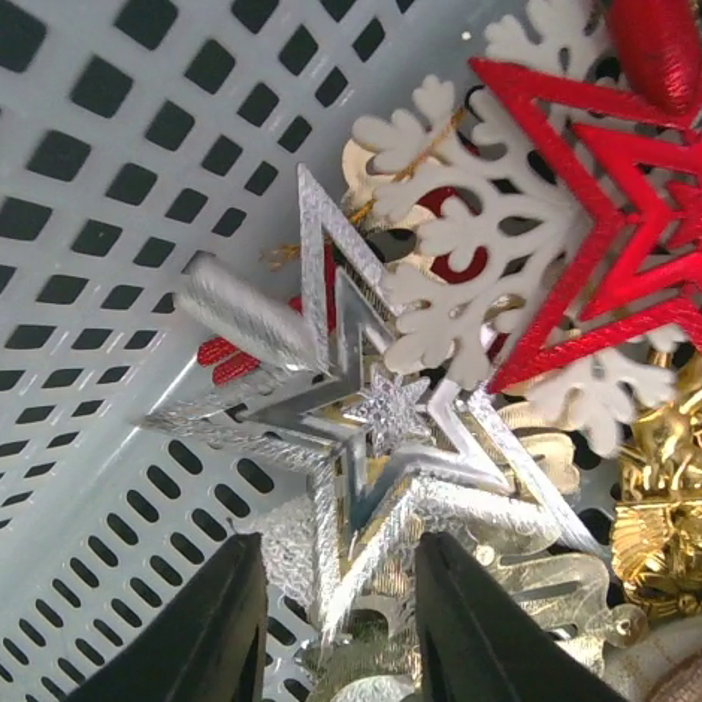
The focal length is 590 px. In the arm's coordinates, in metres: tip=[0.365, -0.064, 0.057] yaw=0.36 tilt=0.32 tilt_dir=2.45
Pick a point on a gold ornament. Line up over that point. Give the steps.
Gold ornament: at (690, 556)
Going straight down, the gripper lands at: (363, 491)
Offset right in the picture ≈ 0.066 m
Offset up in the picture ≈ -0.011 m
Picture right, in the arm's axes = (cos(yaw), sin(yaw)) = (cos(0.36), sin(0.36)) = (0.936, 0.352)
Picture up, in the arm's axes = (-sin(yaw), cos(yaw)) = (-0.352, 0.936)
Move = offset right · picture right + offset up · picture up = 0.066 · (0.936, 0.352) + (-0.011) · (-0.352, 0.936) = (0.066, 0.013) m
New position = tip + move = (0.365, -0.064) + (0.066, 0.013) = (0.431, -0.051) m
Distance to move = √(0.066² + 0.013²) = 0.067 m
Lined up already (within 0.02 m)? 0.067 ≥ 0.02, so no
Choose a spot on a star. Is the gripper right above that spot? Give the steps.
Star: at (387, 404)
Going straight down, the gripper lands at: (363, 491)
Offset right in the picture ≈ 0.004 m
Offset up in the picture ≈ 0.020 m
Picture right, in the arm's axes = (cos(yaw), sin(yaw)) = (cos(0.36), sin(0.36)) = (0.936, 0.352)
Picture up, in the arm's axes = (-sin(yaw), cos(yaw)) = (-0.352, 0.936)
Move = offset right · picture right + offset up · picture up = 0.004 · (0.936, 0.352) + 0.020 · (-0.352, 0.936) = (-0.003, 0.020) m
New position = tip + move = (0.365, -0.064) + (-0.003, 0.020) = (0.362, -0.044) m
Distance to move = √((-0.003)² + 0.020²) = 0.02022 m
Lined up (within 0.02 m)? 0.02022 ≥ 0.02, so no
